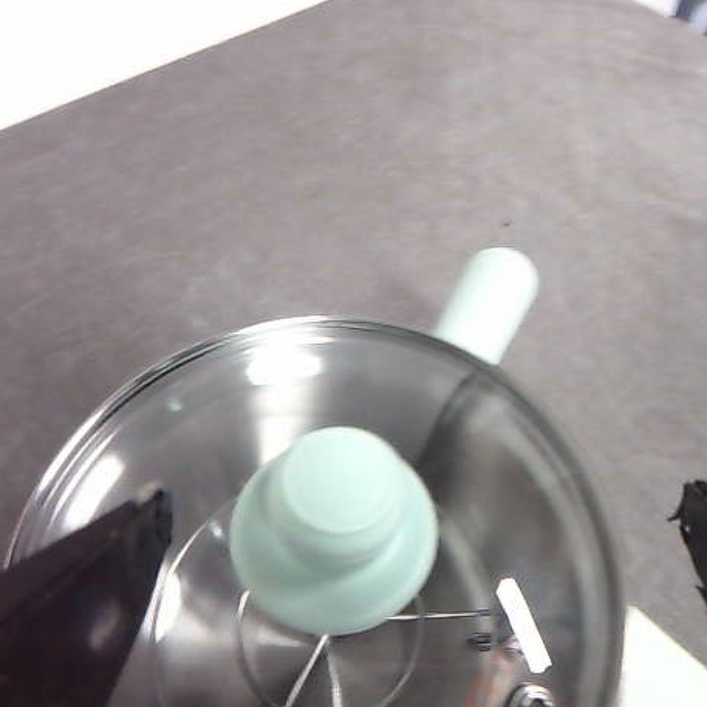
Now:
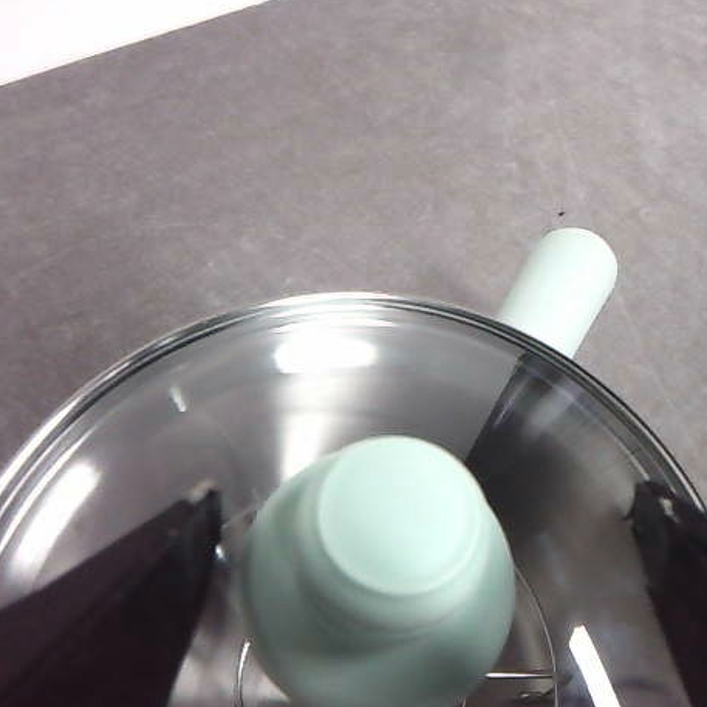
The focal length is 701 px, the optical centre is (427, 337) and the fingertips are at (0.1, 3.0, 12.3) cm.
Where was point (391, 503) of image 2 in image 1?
[334, 473]
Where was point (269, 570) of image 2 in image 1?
[252, 529]
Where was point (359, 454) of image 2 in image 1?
[310, 440]
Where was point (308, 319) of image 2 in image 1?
[273, 341]
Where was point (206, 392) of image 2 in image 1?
[196, 403]
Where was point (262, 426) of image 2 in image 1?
[242, 428]
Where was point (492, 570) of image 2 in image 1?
[410, 513]
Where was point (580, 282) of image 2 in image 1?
[499, 296]
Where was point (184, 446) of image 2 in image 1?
[183, 446]
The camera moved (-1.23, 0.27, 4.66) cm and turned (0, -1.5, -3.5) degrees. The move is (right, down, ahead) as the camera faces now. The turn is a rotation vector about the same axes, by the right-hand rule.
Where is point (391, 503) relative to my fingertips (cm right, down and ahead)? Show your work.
Same point in image 1: (334, 473)
Lens distortion: small
Without the rotation = (334, 473) rotated by (0, 1.5, 3.5) degrees = (345, 467)
Shift in x = 345 - 391 = -46 px
Pixels from centre = 345 - 427 = -82 px
Depth = (focal length · move right - pixels from centre · move ahead) / shift = (701 · (-1.23) - (-82) · 4.66) / (-46) = (-862.23 - (-382.12)) / (-46) = -480.11 / (-46) = 10.4 cm
Right of the camera = (x - centre x) · depth / focal length = (391 - 427) · 10.4 / 701 = -0.5 cm
Down from the camera = (y - centre y) · depth / focal length = (503 - 337) · 10.4 / 701 = 2.5 cm
Offset = (right, down, depth) - fingertips = (-0.5, 2.5, 10.4) - (0.1, 3.0, 12.3) = (-0.6, -0.5, -1.9) cm
If I closed now, would that point be between the fingertips? maybe
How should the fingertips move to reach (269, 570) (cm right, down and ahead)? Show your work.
Same point in image 1: (252, 529)
Lens distortion: small
Without the rotation = (252, 529) rotated by (0, 1.5, 3.5) degrees = (260, 517)
Shift in y = 517 - 570 = -53 px
Pixels from centre = 517 - 337 = 180 px
Depth = (focal length · move down - pixels from centre · move ahead) / shift = (701 · 0.27 - 180 · 4.66) / (-53) = (189.27 - 838.8) / (-53) = -649.53 / (-53) = 12.3 cm
Right of the camera = (x - centre x) · depth / focal length = (269 - 427) · 12.3 / 701 = -2.8 cm
Down from the camera = (y - centre y) · depth / focal length = (570 - 337) · 12.3 / 701 = 4.1 cm
Offset = (right, down, depth) - fingertips = (-2.8, 4.1, 12.3) - (0.1, 3.0, 12.3) = (-2.9, 1.1, 0.0) cm
If I closed now, would that point be between the fingertips? maybe
